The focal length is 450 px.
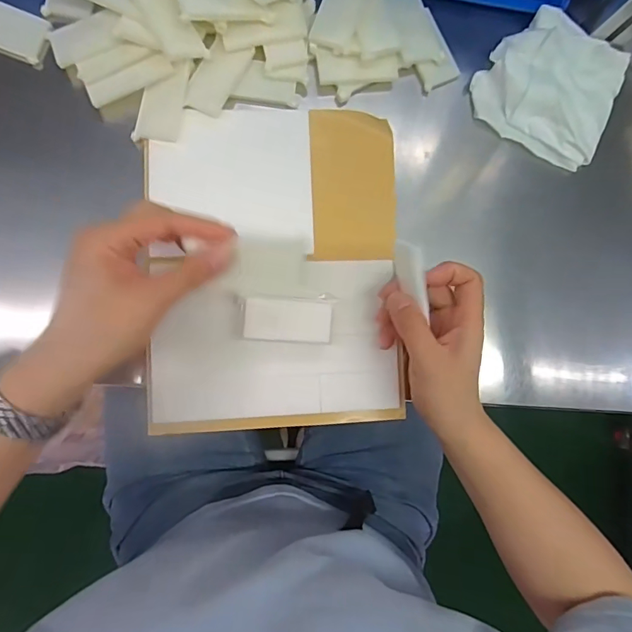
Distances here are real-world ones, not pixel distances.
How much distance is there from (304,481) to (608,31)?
1.840 ft

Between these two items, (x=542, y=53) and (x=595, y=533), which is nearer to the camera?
(x=595, y=533)

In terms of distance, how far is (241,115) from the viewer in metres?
0.389

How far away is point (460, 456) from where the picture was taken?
34.9 cm

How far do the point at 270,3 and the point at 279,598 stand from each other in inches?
17.43

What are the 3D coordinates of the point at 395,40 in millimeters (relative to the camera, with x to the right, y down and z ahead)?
(71, -247, 397)

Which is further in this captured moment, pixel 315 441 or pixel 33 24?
pixel 315 441

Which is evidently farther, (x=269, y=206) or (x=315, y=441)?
(x=315, y=441)

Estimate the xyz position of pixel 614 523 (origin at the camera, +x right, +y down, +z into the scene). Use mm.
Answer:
(732, 509, 1117)

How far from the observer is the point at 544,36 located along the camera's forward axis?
0.415 meters

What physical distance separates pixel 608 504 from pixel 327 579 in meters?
1.171

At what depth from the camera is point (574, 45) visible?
42.1 centimetres

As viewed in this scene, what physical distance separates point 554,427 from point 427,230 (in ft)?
3.217

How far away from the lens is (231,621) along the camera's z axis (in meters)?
0.248

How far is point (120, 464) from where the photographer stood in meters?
0.554

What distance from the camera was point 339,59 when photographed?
39.7 cm

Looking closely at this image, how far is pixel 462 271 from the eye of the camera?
1.132 ft

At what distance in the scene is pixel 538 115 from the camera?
0.416 meters

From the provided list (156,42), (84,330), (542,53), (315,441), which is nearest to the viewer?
(84,330)

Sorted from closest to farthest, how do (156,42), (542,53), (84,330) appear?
(84,330), (156,42), (542,53)

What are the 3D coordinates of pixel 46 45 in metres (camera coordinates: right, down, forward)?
(-0.226, -0.227, 0.376)

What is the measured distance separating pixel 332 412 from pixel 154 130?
0.282 meters

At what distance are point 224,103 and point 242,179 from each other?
6.5 centimetres
